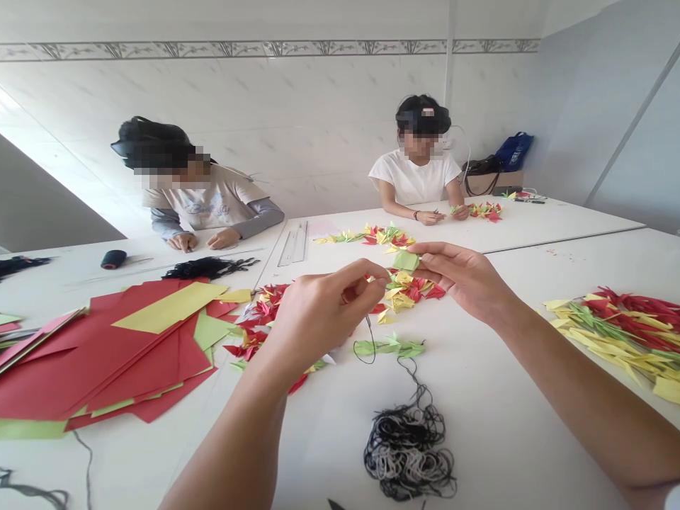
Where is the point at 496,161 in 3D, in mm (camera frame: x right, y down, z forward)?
(1317, -1065, 1650)

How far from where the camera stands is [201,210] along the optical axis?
1.147 metres

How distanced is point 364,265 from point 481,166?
7.051 feet

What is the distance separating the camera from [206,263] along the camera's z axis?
0.763 metres

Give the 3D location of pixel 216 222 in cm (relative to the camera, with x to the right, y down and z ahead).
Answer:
(-53.4, -19.6, 118.9)

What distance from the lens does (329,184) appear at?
2010 mm

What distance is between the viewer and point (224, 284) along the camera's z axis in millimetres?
690

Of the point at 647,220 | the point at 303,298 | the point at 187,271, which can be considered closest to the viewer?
the point at 303,298

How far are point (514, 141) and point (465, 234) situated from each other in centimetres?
163.6

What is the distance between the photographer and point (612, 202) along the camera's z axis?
100.2 cm

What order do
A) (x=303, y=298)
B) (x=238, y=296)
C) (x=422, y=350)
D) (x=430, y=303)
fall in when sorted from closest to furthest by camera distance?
(x=303, y=298), (x=422, y=350), (x=430, y=303), (x=238, y=296)

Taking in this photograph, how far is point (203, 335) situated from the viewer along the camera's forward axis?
0.529 m

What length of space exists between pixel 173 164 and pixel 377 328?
1.076 metres

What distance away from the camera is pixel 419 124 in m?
0.743

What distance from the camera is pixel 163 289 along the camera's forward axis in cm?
68.6

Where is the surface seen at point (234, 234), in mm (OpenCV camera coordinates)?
(-367, -97, 945)

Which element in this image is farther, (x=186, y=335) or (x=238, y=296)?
(x=238, y=296)

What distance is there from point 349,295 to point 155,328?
0.503 metres

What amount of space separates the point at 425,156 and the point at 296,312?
119.2 cm

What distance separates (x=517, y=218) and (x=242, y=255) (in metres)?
1.003

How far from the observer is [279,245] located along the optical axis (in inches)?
34.59

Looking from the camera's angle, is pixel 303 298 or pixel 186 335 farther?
pixel 186 335

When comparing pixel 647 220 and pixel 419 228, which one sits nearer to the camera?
pixel 419 228
